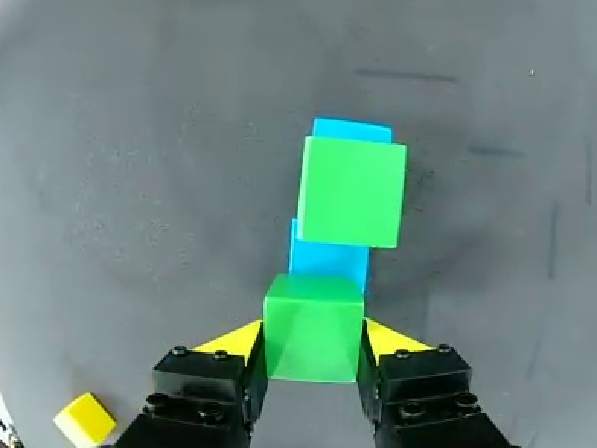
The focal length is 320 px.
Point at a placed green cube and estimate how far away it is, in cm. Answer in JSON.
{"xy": [352, 180], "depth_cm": 9.1}
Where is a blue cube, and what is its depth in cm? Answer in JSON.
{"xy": [316, 259], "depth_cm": 12.0}
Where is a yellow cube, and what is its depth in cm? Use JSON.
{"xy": [98, 424], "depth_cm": 13.9}
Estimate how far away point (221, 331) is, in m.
0.151
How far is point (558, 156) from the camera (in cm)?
14.7
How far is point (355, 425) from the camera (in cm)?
15.5
